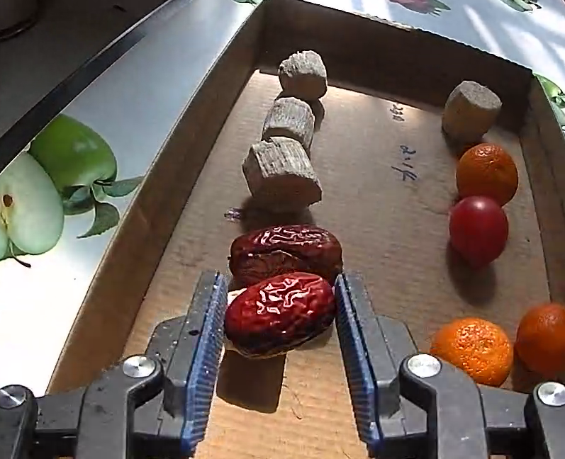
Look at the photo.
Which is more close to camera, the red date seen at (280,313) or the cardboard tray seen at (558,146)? The red date.
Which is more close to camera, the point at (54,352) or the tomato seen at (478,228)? The point at (54,352).
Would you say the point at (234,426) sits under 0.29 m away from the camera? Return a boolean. True
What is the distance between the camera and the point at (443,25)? 355 mm.
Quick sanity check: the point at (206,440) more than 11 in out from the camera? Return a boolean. False
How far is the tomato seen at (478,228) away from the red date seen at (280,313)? 117 mm.
